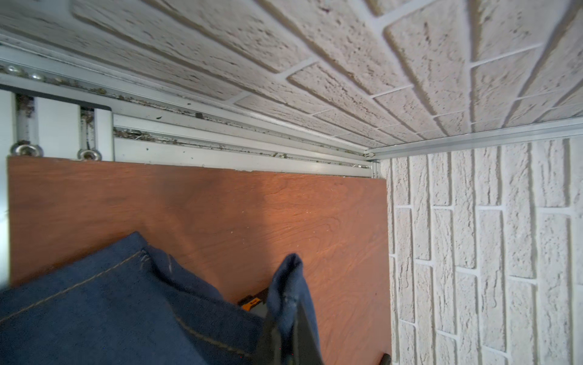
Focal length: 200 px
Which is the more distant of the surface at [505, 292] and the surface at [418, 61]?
the surface at [505, 292]
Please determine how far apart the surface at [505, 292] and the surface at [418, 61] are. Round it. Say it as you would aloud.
sixty centimetres
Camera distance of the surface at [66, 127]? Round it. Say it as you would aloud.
fifteen centimetres
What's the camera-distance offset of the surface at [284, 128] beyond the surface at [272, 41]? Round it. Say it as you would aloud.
twenty-two centimetres
